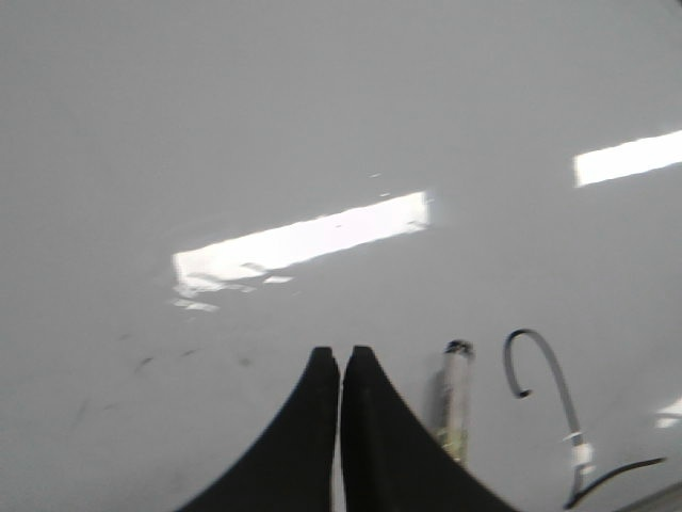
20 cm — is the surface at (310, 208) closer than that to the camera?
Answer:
no
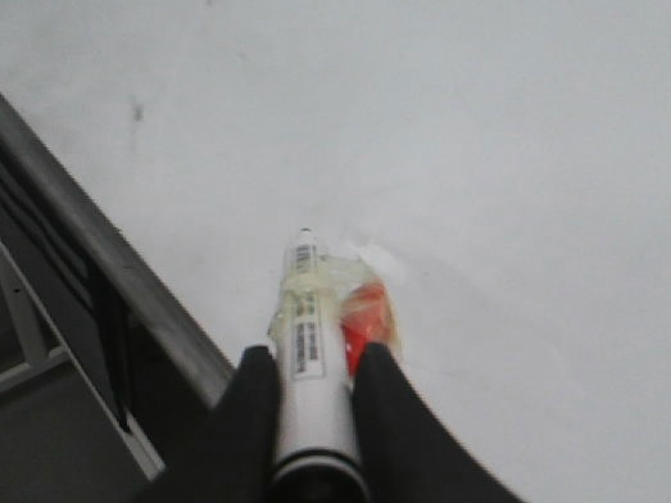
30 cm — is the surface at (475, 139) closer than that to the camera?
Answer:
yes
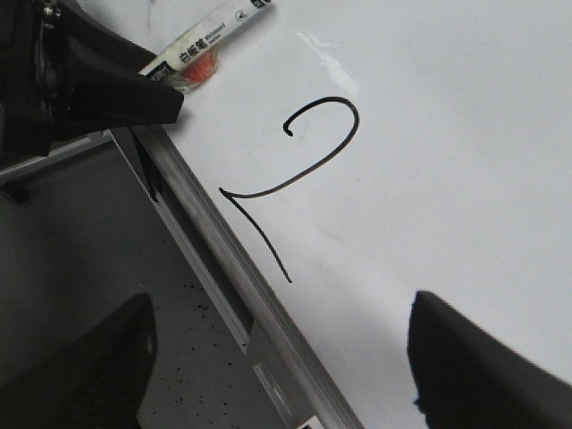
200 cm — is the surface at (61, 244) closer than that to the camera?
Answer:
yes
